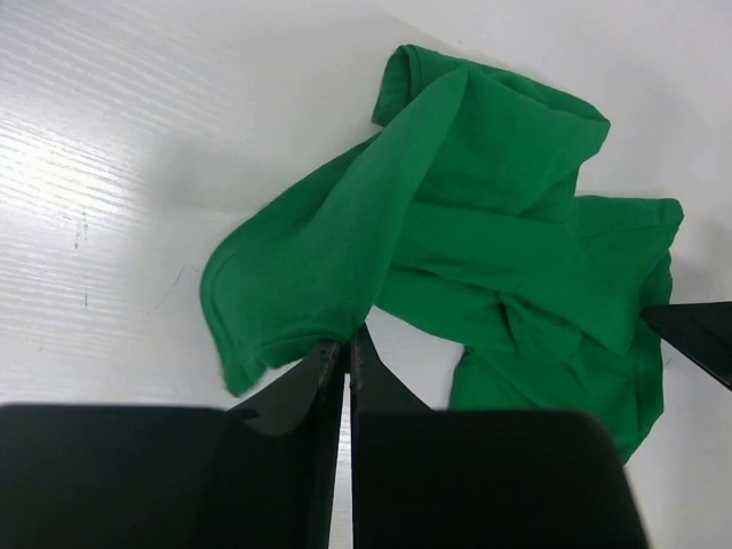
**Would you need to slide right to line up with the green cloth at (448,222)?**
Yes.

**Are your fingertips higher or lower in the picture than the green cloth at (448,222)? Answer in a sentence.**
In the picture, the fingertips appear lower than the green cloth at (448,222).

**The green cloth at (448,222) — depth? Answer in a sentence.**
The green cloth at (448,222) is at a depth of 11.2 inches.

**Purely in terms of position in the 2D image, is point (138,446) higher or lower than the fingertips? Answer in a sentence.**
In the 2D image, point (138,446) appears lower than the fingertips.

